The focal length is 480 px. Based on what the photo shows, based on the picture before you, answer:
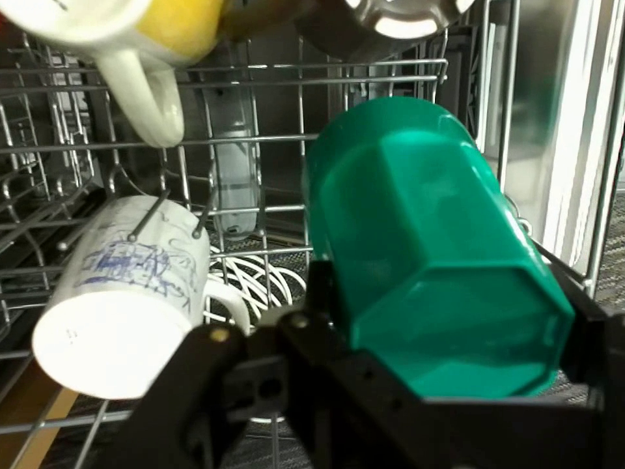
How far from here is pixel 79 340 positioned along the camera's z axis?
0.842 ft

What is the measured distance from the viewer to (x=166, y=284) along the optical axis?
267mm

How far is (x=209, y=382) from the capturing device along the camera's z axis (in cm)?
9.7

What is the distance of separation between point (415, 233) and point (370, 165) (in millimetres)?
38

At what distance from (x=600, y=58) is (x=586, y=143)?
6.5cm

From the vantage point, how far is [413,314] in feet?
0.422

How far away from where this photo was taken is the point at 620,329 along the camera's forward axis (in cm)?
11.3

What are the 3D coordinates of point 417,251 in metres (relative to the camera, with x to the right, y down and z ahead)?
(0.029, 0.005, 0.129)

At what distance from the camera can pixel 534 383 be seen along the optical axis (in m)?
0.137

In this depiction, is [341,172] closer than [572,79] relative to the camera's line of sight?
Yes

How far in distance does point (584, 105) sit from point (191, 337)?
1.213ft

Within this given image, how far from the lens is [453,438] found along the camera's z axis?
2.87 inches

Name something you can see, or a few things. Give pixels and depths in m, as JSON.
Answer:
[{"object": "white mug", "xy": [144, 260], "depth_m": 0.270}]

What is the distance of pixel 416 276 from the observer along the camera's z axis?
4.94 inches

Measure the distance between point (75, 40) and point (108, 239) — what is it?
0.419ft

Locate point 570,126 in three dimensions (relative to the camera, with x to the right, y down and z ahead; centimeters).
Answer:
(20.4, -8.5, 36.4)

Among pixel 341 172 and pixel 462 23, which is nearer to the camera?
pixel 341 172

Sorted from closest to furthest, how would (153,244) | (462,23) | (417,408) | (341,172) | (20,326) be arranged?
(417,408) → (341,172) → (153,244) → (462,23) → (20,326)
